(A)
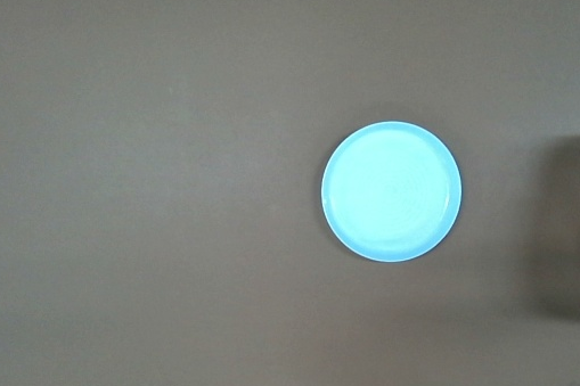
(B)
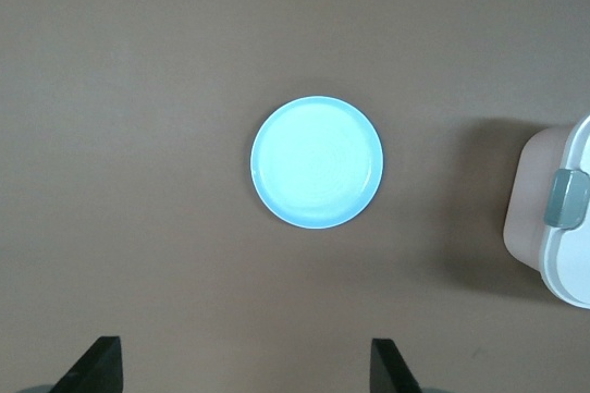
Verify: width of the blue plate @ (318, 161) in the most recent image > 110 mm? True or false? True
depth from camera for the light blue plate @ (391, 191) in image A 600 mm
